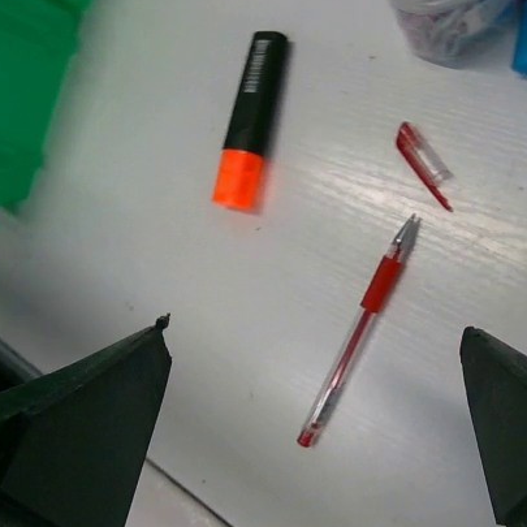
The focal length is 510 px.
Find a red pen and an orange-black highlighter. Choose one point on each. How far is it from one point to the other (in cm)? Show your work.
Red pen: at (387, 276), depth ~ 26.0 cm
Orange-black highlighter: at (238, 182), depth ~ 29.5 cm
Gap across the image ~ 9.8 cm
Depth gap = 29.5 - 26.0 = 3.5 cm
Distance = sqrt(gap across the image**2 + depth gap**2) = sqrt(9.8**2 + 3.5**2) = 10.4 cm
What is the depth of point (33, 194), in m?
0.400
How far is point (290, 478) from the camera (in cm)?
28.5
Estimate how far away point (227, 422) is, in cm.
30.6
